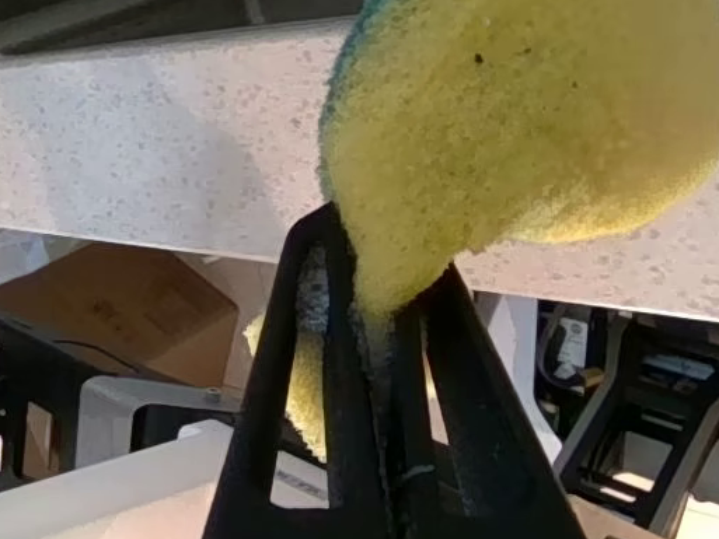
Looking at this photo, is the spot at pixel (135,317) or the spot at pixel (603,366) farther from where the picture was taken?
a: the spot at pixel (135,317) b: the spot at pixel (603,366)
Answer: a
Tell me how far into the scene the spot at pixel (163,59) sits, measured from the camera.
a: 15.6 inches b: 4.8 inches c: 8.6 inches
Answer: a
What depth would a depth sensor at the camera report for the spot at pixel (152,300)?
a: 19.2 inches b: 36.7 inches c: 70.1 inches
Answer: c
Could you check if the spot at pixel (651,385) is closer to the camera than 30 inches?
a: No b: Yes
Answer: a
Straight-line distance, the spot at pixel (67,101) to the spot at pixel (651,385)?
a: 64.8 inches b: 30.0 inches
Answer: b
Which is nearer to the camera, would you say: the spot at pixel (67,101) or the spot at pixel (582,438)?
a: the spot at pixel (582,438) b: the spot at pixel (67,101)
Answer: b
